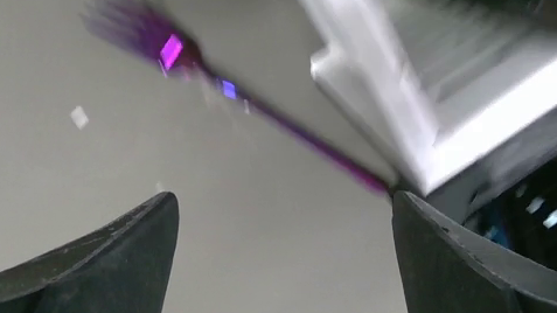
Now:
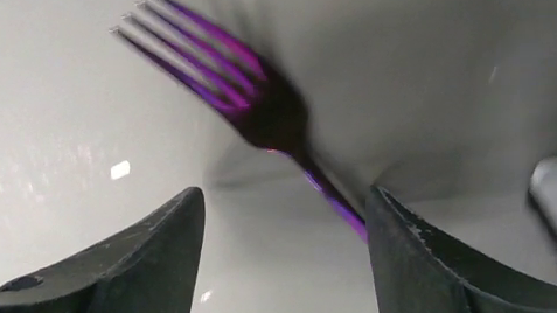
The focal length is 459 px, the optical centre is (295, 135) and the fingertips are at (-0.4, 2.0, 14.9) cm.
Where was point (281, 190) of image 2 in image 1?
[209, 105]
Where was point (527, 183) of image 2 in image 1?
[311, 74]
